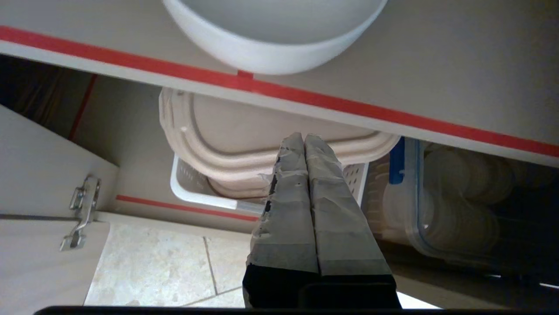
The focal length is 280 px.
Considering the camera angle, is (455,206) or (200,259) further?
(200,259)

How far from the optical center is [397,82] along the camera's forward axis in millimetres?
196

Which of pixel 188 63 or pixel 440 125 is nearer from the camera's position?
pixel 188 63

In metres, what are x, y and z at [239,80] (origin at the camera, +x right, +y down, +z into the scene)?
(-0.025, -0.050, 0.175)

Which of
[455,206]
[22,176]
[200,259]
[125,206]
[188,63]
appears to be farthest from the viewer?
[200,259]

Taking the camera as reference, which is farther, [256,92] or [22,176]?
[22,176]

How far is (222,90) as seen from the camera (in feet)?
0.578

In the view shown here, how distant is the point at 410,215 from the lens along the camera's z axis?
0.411m

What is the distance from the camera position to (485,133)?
0.200 metres

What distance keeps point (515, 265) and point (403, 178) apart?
20.4 centimetres

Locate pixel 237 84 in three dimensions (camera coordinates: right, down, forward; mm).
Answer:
(-27, -48, 175)

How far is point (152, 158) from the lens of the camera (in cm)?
55.8

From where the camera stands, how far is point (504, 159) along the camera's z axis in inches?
17.57

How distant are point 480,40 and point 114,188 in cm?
58.5

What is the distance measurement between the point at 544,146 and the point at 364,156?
0.134m

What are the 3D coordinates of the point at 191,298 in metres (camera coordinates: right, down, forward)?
(-0.187, 0.286, 0.586)

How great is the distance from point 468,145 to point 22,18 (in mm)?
293

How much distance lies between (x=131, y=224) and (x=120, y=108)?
0.242 metres

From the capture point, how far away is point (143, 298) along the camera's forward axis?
569 millimetres

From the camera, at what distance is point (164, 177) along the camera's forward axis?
21.76 inches

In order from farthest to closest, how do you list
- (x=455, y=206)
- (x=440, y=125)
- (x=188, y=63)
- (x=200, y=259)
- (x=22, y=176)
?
(x=200, y=259), (x=455, y=206), (x=22, y=176), (x=440, y=125), (x=188, y=63)

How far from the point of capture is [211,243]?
619 millimetres

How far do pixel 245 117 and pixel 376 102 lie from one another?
0.414 feet
